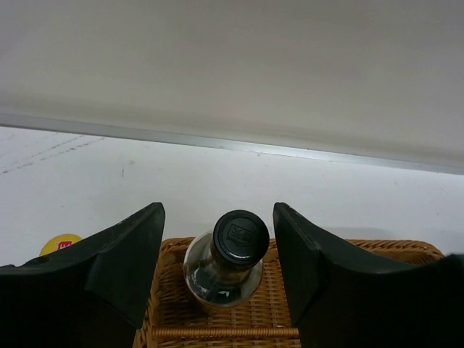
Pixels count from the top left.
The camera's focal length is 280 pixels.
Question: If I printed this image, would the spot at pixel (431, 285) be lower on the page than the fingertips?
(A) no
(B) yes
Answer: B

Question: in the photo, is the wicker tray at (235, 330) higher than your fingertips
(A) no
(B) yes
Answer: A

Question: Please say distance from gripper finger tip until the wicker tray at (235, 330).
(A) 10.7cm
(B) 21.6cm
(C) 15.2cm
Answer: B

